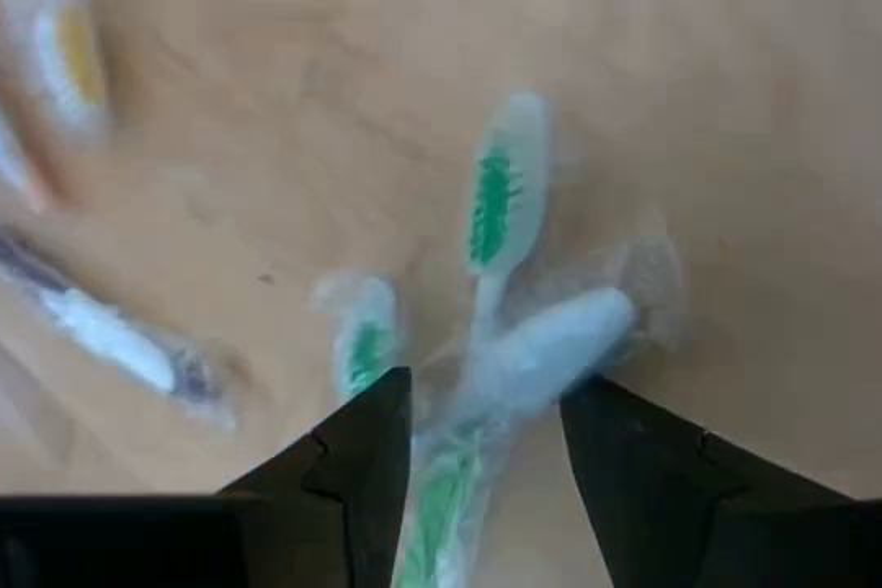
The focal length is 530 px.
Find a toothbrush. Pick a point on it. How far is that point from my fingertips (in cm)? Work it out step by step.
Where the fingertips would meet: pixel (484, 386), depth ≈ 10.9 cm
Toothbrush: pixel (508, 198), depth ≈ 9.7 cm
Forward = object depth - fingertip depth = 9.7 - 10.9 = -1.2 cm
Right of the fingertips ≈ 0.3 cm
Down from the fingertips ≈ -3.6 cm
Distance = sqrt(forward^2 + right^2 + down^2) = sqrt((-1.2)^2 + 0.3^2 + (-3.6)^2) = 3.8 cm
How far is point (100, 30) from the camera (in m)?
0.143
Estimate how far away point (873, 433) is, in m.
0.085
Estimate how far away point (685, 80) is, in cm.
8.6
